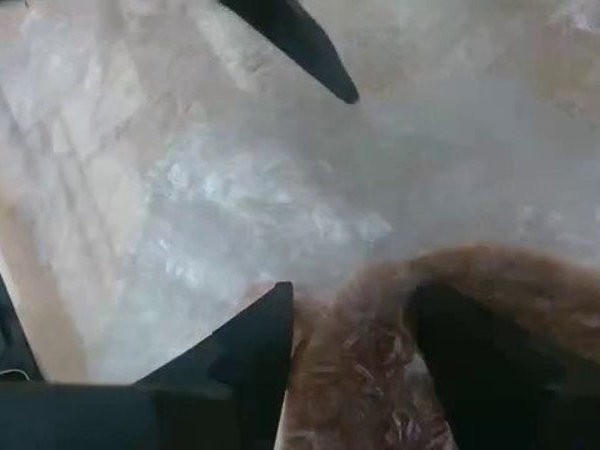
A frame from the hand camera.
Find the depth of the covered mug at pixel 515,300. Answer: Maybe 16.5 centimeters.
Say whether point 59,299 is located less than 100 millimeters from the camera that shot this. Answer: no
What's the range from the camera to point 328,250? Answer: About 19.2 centimeters from the camera.
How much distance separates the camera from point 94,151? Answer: 24.2 centimeters from the camera.
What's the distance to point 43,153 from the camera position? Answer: Roughly 25.3 centimeters.
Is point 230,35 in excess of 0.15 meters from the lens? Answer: yes
